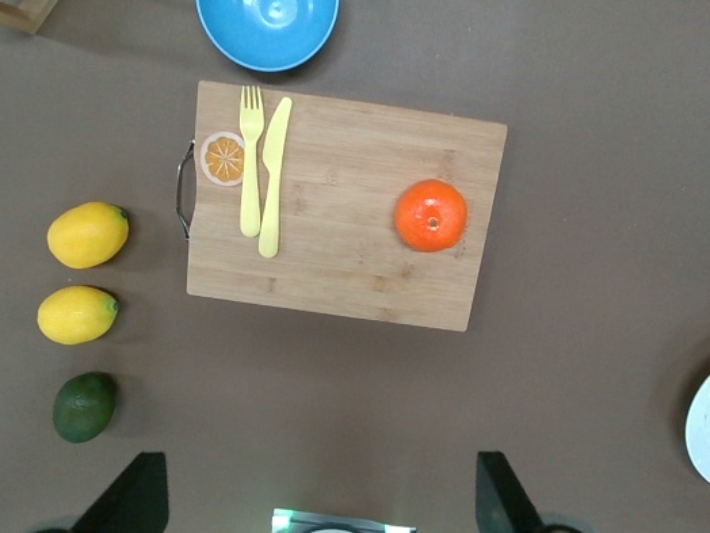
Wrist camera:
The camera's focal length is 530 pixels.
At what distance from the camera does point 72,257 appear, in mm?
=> About 547 millimetres.
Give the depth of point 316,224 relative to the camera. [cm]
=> The camera is 58.3 centimetres from point 316,224.
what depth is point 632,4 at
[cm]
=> Maybe 53.6 centimetres.
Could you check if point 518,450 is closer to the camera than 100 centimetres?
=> yes
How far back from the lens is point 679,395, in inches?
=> Maybe 25.5 inches.
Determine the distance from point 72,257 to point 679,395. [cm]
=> Somewhere around 72.6 centimetres.
